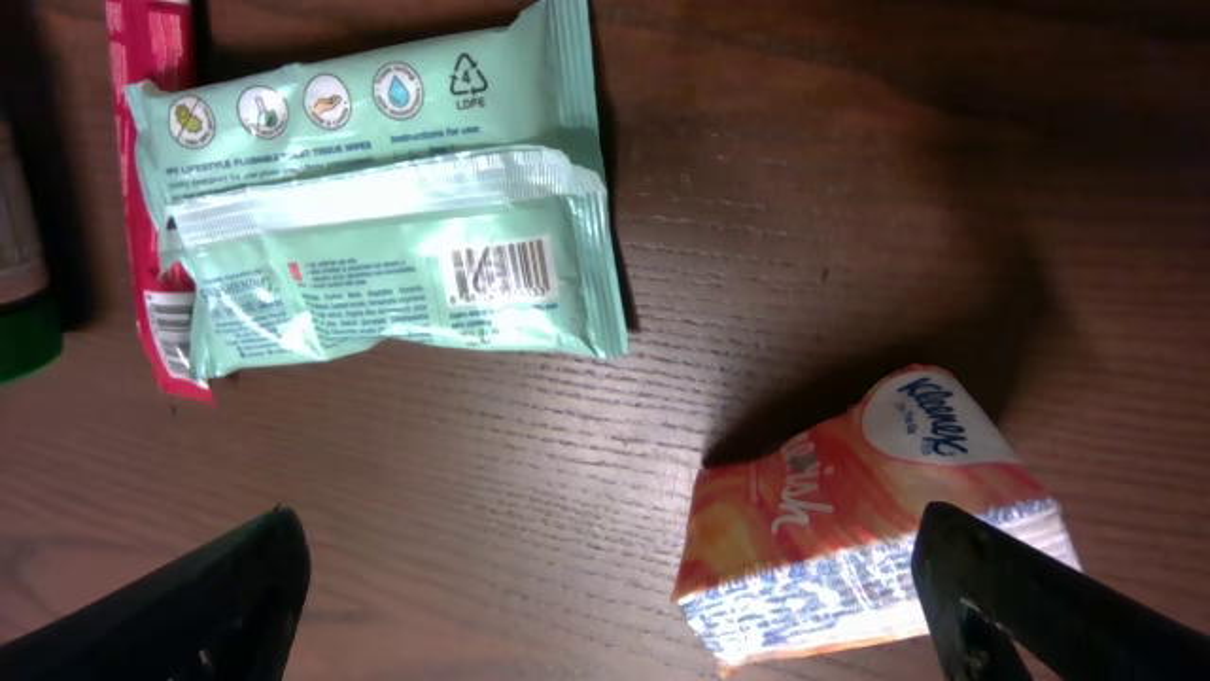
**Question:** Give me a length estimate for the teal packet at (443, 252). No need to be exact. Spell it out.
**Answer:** One hundred sixteen millimetres.

